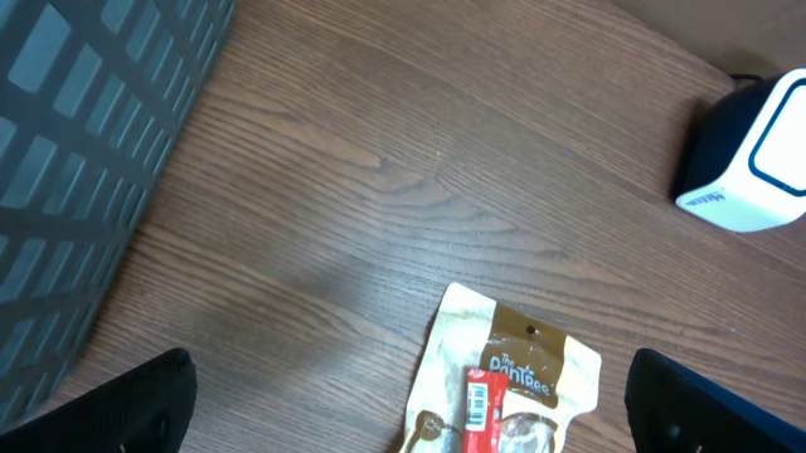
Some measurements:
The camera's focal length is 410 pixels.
what's the forward distance to the packet at (485, 337) from the fingertips along the gripper's axis
Tell me briefly.

The packet at (485, 337): 18.2 cm.

To get my fingers lined up with the packet at (485, 337), which way and how far do I move sideways? Tell me briefly.

For the packet at (485, 337): 6.5 cm to the right.

